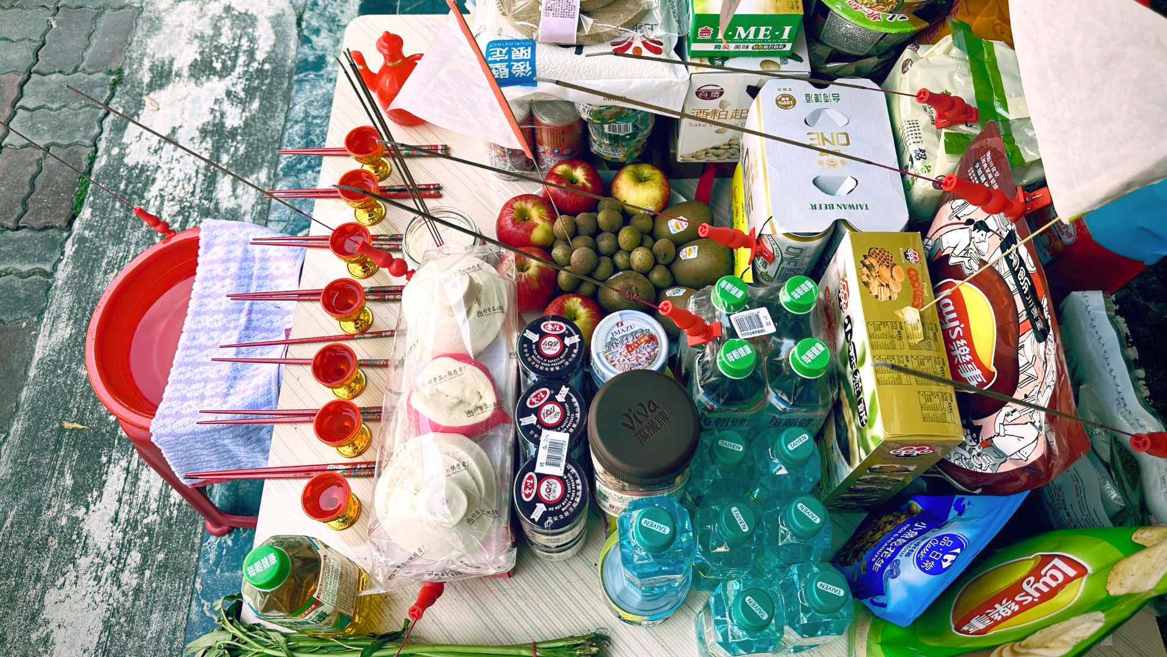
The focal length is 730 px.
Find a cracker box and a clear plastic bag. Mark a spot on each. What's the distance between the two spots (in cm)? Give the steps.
Cracker box: pixel (870, 392), depth ≈ 58.1 cm
Clear plastic bag: pixel (448, 424), depth ≈ 66.6 cm
Difference across the image ≈ 35.4 cm
Depth difference = 66.6 - 58.1 = 8.5 cm
Straight-line distance = √(difference across the image² + depth difference²) = √(35.4² + 8.5²) = 36.4 cm
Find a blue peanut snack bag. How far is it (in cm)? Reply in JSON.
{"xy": [919, 551], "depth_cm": 58.5}
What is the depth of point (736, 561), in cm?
62.2
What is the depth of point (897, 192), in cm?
67.9
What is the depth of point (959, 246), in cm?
62.4
